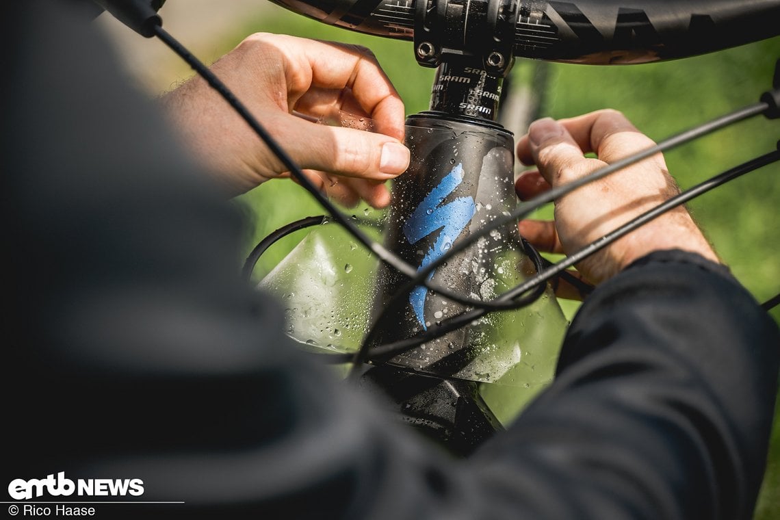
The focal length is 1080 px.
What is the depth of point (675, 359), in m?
0.40
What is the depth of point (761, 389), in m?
0.42
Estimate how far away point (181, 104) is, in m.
0.57
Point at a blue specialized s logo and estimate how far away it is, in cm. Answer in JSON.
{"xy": [434, 223], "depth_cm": 52.1}
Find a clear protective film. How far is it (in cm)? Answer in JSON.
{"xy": [477, 272], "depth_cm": 52.1}
